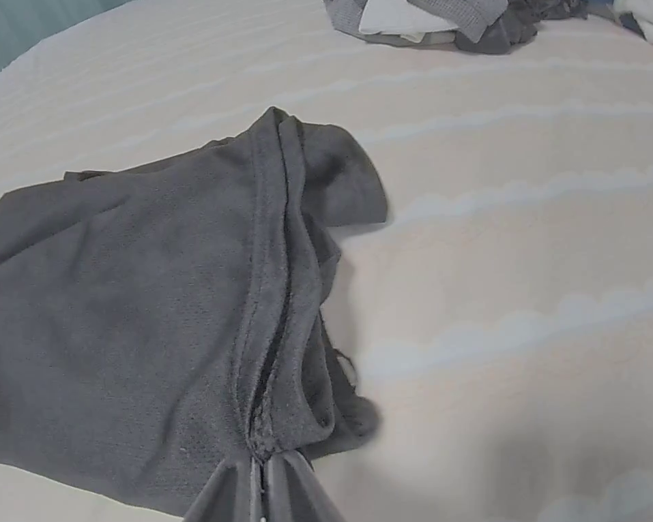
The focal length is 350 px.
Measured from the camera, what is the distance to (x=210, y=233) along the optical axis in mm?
157

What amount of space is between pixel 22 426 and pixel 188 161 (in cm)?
15.9

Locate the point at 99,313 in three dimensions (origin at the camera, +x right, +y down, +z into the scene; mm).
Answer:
(-105, 25, 143)

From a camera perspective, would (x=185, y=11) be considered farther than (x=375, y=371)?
Yes

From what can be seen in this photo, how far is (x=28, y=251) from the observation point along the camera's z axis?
16.8 centimetres

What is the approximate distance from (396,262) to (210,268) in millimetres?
86

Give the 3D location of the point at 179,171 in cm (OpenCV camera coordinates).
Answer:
(-7.8, -4.9, 17.7)

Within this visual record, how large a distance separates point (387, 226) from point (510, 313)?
0.07 m

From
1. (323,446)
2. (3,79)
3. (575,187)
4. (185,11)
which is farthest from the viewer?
(3,79)

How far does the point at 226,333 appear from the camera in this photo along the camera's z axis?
5.08 inches

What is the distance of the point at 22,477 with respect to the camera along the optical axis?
107 millimetres

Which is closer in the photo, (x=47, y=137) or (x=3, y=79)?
(x=47, y=137)

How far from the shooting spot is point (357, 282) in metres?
0.16

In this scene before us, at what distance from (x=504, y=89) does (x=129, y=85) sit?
1.325 feet

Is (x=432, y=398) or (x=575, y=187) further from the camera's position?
(x=575, y=187)

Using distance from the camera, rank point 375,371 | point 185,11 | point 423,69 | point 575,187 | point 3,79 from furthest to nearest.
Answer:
point 3,79
point 185,11
point 423,69
point 575,187
point 375,371

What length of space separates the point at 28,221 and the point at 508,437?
0.937 feet

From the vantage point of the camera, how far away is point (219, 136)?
9.99 inches

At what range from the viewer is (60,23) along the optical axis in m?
1.19

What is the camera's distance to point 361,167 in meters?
0.18

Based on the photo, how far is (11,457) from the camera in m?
0.11

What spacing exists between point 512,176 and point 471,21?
17.2 centimetres

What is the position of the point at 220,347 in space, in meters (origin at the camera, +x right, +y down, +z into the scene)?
(-0.039, 0.033, 0.126)
